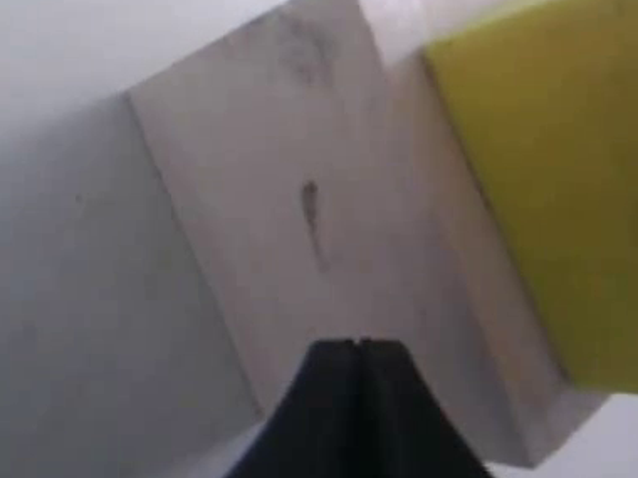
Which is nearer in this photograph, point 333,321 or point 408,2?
point 408,2

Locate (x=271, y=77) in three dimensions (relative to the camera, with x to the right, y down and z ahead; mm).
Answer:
(-8, -27, 136)

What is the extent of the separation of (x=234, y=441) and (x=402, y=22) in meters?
0.106

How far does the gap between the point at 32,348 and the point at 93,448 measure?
0.077ft

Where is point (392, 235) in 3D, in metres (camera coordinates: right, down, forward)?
(0.012, -0.001, 0.130)

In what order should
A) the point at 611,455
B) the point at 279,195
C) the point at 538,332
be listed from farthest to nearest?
the point at 611,455, the point at 279,195, the point at 538,332

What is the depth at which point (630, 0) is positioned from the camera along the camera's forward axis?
9.2cm

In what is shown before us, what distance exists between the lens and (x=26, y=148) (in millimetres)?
164

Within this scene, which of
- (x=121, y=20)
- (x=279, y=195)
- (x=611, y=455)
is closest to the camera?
(x=279, y=195)

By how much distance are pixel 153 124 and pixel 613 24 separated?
0.104 meters

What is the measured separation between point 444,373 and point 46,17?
0.106 metres

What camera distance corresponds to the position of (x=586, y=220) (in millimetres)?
112

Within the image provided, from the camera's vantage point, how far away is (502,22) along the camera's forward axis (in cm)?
10.7

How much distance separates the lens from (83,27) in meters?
0.173

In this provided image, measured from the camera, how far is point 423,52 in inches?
4.68

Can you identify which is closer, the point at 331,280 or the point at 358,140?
the point at 358,140

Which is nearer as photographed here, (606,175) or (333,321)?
(606,175)

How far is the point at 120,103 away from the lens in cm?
17.6

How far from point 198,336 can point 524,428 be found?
80 millimetres

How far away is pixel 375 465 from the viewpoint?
8.9cm

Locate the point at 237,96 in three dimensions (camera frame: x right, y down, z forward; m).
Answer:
(-0.014, -0.025, 0.145)

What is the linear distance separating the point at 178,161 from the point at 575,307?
87 mm

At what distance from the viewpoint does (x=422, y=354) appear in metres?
0.136
